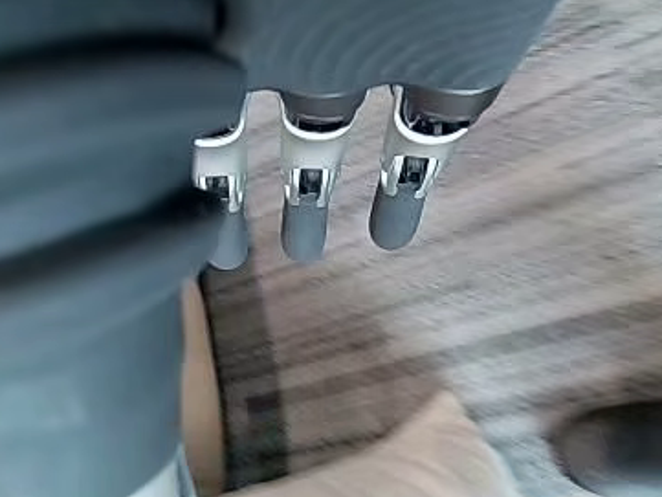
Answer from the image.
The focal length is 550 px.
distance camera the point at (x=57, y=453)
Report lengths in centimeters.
5.2 centimeters.
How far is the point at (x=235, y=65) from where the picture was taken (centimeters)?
6.4 centimeters.
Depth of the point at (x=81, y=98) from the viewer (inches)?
1.8 inches.
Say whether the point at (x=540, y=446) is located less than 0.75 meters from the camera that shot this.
Yes.
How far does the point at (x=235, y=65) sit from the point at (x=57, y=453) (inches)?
1.8 inches.
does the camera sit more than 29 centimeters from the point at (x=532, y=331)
Yes.
